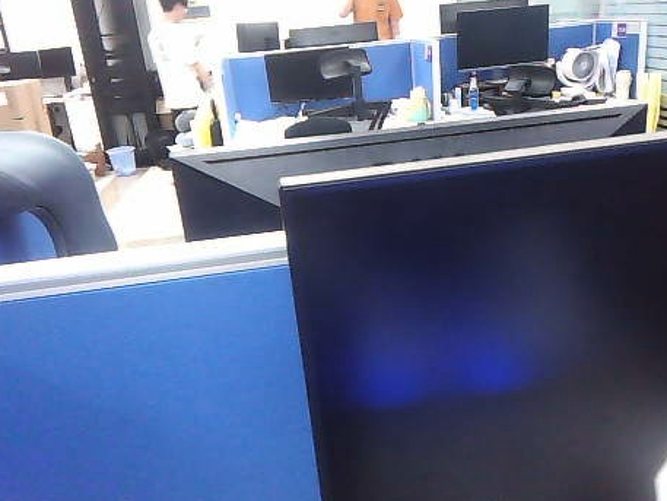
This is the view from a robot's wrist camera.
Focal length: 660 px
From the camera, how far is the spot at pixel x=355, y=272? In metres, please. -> The camera is 0.464m from the spot at pixel x=355, y=272.
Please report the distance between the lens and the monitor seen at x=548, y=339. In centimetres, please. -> Approximately 49.5cm.
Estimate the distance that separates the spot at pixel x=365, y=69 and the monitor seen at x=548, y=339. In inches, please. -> About 114.8in.
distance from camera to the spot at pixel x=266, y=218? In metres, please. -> The camera is 0.827m from the spot at pixel x=266, y=218.
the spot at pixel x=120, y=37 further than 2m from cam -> yes
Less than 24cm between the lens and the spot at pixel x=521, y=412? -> no
